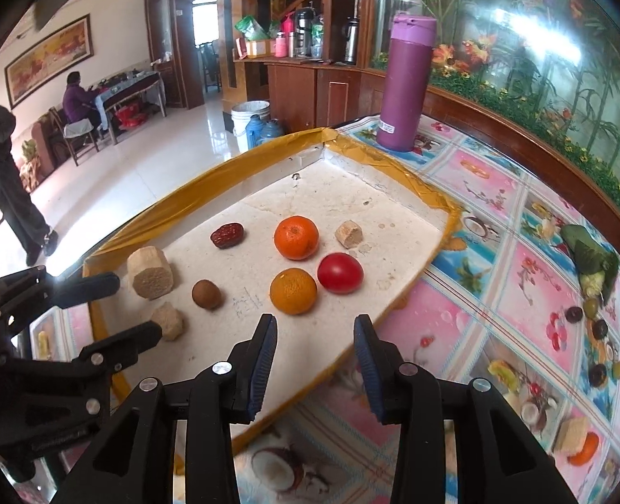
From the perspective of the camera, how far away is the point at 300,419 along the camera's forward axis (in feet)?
0.428

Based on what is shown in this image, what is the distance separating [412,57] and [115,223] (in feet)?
6.151

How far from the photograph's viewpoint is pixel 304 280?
165mm

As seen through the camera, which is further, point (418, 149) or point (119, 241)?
point (418, 149)

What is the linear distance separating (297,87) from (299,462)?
1555 mm

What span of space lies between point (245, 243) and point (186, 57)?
3.723 meters

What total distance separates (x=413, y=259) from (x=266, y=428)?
17.5cm

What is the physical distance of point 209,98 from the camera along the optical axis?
3.104 metres

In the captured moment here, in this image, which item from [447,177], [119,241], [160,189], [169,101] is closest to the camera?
[119,241]

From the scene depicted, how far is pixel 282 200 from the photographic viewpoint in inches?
10.02

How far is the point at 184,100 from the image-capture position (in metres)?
2.787

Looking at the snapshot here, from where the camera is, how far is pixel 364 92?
114.3cm

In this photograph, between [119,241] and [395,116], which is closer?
[119,241]

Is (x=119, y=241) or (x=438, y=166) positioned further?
(x=438, y=166)

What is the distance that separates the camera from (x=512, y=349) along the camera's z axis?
15.0cm

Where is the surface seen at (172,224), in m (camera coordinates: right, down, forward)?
(-0.128, -0.026, 0.209)

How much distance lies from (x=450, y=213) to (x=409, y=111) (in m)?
0.194

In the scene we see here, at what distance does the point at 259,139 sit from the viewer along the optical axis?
4.711 ft

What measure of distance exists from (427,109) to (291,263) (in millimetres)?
1178

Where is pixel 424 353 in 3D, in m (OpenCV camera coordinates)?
(0.083, 0.073, 0.157)

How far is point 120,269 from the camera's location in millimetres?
186

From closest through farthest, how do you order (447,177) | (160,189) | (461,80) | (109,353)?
(109,353), (447,177), (461,80), (160,189)

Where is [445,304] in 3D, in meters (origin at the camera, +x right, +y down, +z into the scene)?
(0.111, 0.043, 0.182)
